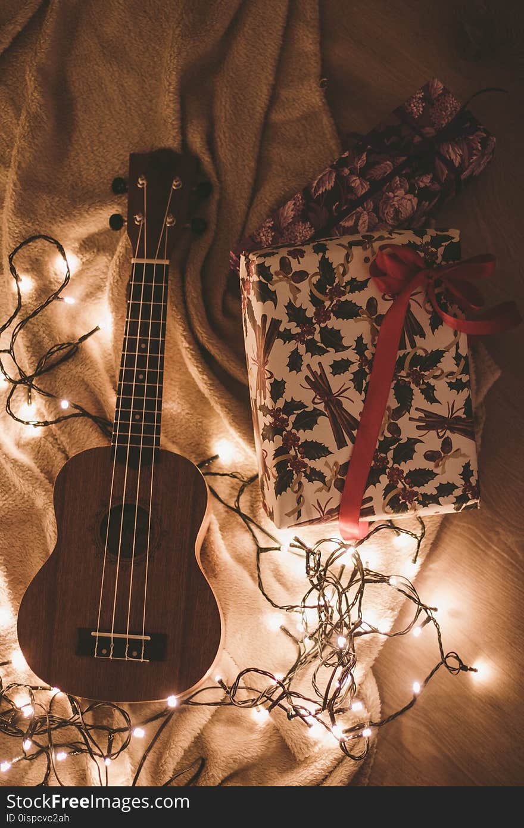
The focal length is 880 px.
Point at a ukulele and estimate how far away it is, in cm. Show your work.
Position in the image: (130, 506)
Opposite edges: (114, 700), (163, 150)
Size in pixels = sqrt((163 - 114)^2 + (700 - 150)^2) = 552 px
True size ≈ 53.0 cm
Distance from the camera = focal length * true size / size in pixels = 880 * 53.0 / 552 = 84.5 cm
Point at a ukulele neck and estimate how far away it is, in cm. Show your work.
Position in the image: (142, 363)
Opposite edges: (134, 461), (149, 259)
Size in pixels = sqrt((149 - 134)^2 + (461 - 259)^2) = 203 px
True size ≈ 19.9 cm
Distance from the camera = focal length * true size / size in pixels = 880 * 19.9 / 203 = 86.3 cm
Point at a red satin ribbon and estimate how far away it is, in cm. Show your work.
Position in the image: (401, 284)
Opposite edges: (341, 535), (453, 264)
Size in pixels = sqrt((453 - 341)^2 + (535 - 264)^2) = 293 px
True size ≈ 26.8 cm
Distance from the camera = focal length * true size / size in pixels = 880 * 26.8 / 293 = 80.5 cm
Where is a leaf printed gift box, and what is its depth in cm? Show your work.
Position in the image: (334, 376)
Opposite edges: (327, 242), (386, 517)
Size in pixels = sqrt((386 - 327)^2 + (517 - 242)^2) = 281 px
True size ≈ 26.1 cm
Distance from the camera = focal length * true size / size in pixels = 880 * 26.1 / 281 = 81.7 cm
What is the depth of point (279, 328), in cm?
80.8
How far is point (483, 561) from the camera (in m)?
0.912
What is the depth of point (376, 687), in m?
0.915
